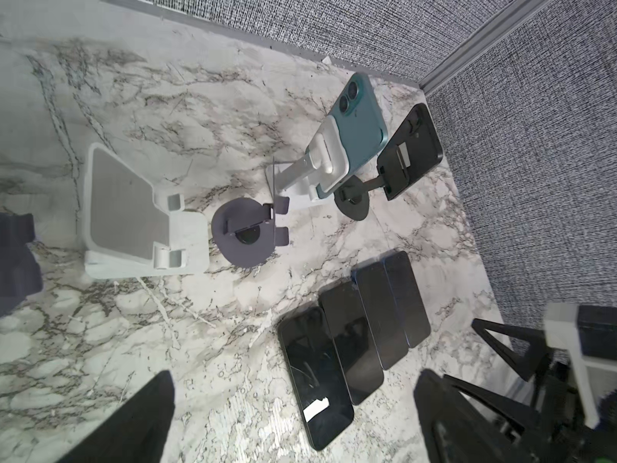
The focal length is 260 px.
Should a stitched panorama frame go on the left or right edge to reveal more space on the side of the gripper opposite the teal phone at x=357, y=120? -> Left.
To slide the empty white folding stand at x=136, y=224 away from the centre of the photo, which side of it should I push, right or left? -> Right.
